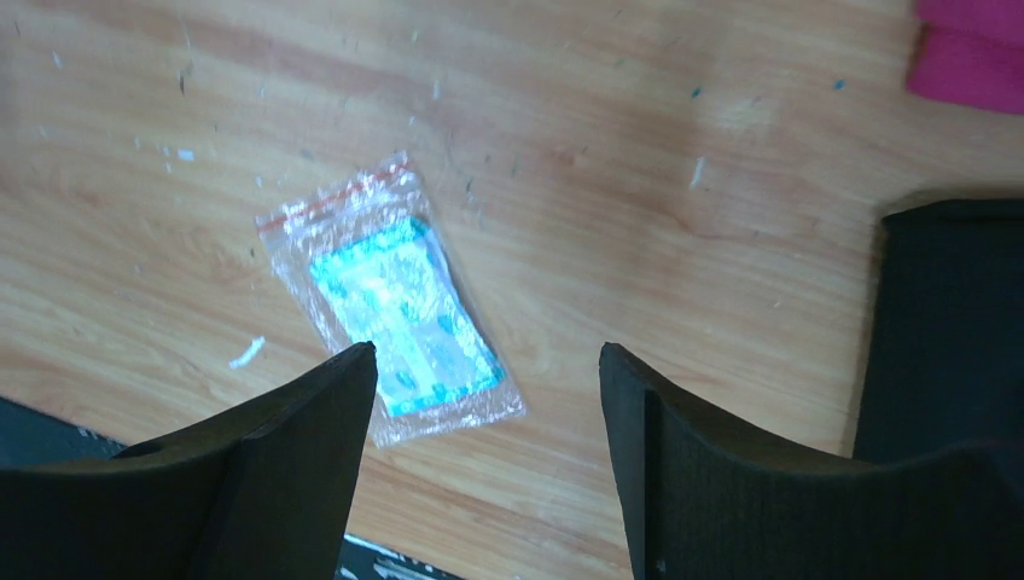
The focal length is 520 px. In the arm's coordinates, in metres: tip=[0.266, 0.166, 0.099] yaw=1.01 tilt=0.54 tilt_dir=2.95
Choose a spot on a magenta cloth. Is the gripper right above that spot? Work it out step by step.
Magenta cloth: at (969, 71)
Spot straight below the gripper: (535, 265)
Gap right in the image ~ 0.135 m
Gap up in the image ~ 0.077 m
Image right, in the arm's axes = (cos(yaw), sin(yaw)) = (cos(1.01), sin(1.01)) = (0.532, 0.847)
Image up, in the arm's axes = (-sin(yaw), cos(yaw)) = (-0.847, 0.532)
Move = gap right * image right + gap up * image up = 0.135 * (0.532, 0.847) + 0.077 * (-0.847, 0.532) = (0.007, 0.155) m
New position = tip + move = (0.266, 0.166) + (0.007, 0.155) = (0.273, 0.321) m
Distance to move = sqrt(0.007**2 + 0.155**2) = 0.155 m
Lined up (within 0.02 m)? 0.155 >= 0.02, so no
